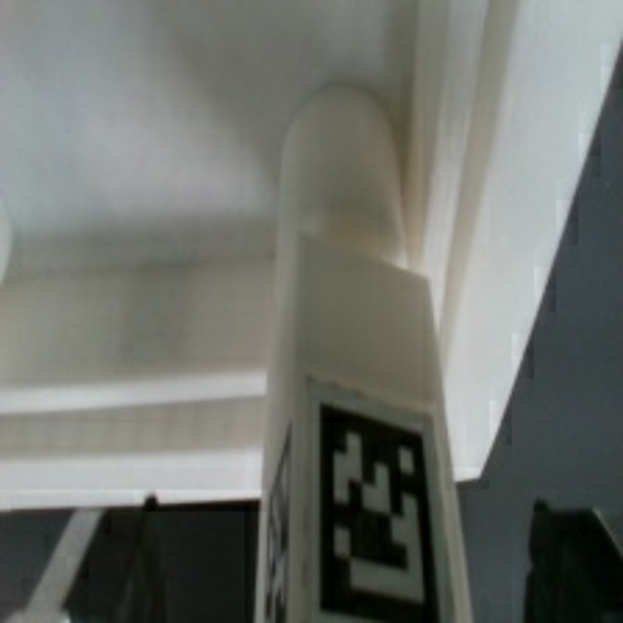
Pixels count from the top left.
Estimate how far point column 257, row 401 lies from point column 468, row 440 in the physical scene. Report lengths in inches.
My estimate is 3 inches.
Point column 468, row 440 closer than point column 137, row 84? Write 1 for yes and 0 for no.
0
Give the depth of point column 257, row 401 relative to the camera. Report lengths in inches.
Estimated at 6 inches.
what is distance of point column 182, row 438 to the camera
Report lengths in inches.
Point column 182, row 438 sits about 6 inches away.
Quick sanity check: point column 79, row 48 more than 2 inches out from the camera? Write 1 for yes and 0 for no.
1
Given point column 335, row 193 and point column 426, row 510, return the one farther from the camera.
It's point column 335, row 193.
